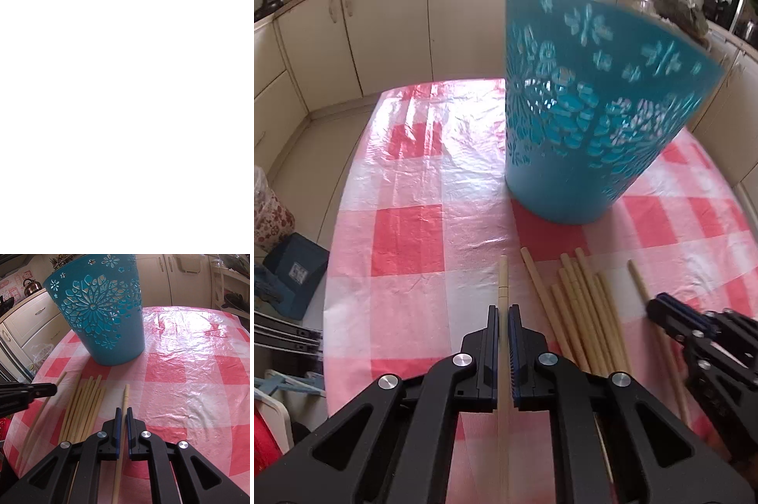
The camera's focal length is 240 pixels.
From the lens, the blue box at (295, 267) is about 21.3 in away.
From the lens, the teal cut-out plastic basket at (590, 128) is about 3.9 in away.
From the lens, the single long chopstick at (502, 279) is about 6.3 in away.
From the lens, the surface at (599, 181) is about 5.2 in away.
From the lens, the surface at (409, 365) is about 5.1 in away.
From the lens, the surface at (537, 309) is about 6.2 in away.
Given the surface at (526, 57) and the surface at (588, 212), the farther one from the lens is the surface at (588, 212).
The surface at (486, 269) appears at a camera distance of 6.5 in.
